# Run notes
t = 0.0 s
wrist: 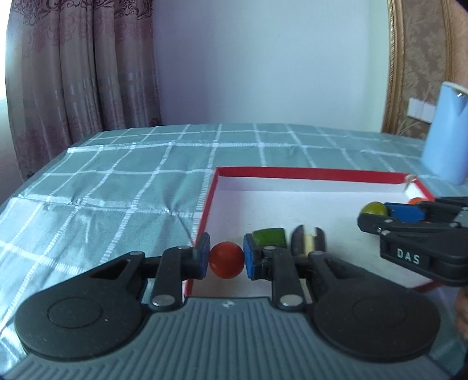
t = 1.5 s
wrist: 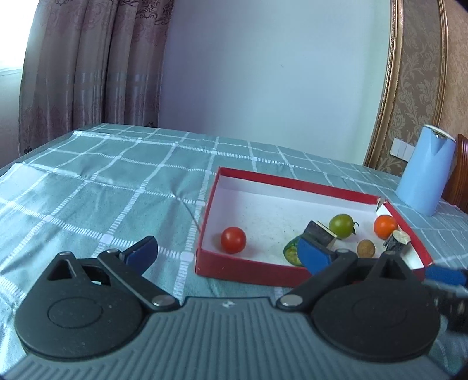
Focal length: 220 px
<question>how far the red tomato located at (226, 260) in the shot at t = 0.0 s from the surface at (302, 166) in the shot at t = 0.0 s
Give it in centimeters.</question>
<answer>27.6</answer>
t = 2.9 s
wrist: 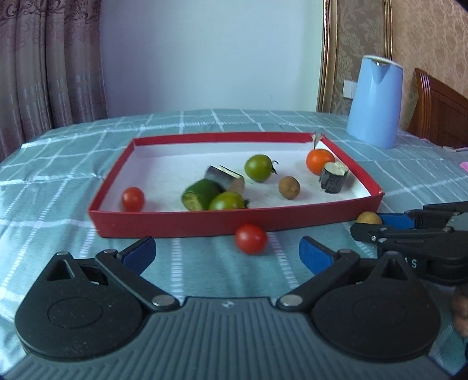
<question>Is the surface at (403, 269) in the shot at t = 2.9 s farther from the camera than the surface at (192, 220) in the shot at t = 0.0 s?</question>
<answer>No.</answer>
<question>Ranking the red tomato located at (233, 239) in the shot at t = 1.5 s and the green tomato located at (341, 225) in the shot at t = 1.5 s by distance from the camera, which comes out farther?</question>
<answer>green tomato</answer>
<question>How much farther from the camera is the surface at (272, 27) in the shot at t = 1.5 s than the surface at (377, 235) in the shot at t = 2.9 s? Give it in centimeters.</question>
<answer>74.8</answer>
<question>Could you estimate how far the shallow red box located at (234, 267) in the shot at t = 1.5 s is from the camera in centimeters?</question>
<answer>17.4</answer>
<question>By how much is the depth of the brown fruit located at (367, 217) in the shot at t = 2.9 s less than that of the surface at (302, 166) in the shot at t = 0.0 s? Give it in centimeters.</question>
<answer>17.1</answer>
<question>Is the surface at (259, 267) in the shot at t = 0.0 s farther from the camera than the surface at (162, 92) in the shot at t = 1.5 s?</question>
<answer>No.</answer>
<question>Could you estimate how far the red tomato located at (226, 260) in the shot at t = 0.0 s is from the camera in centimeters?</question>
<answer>12.9</answer>
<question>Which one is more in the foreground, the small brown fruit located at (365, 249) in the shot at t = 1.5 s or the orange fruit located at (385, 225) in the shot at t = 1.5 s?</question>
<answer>small brown fruit</answer>
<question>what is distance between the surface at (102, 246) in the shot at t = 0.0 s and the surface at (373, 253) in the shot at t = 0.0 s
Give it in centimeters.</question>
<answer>29.4</answer>
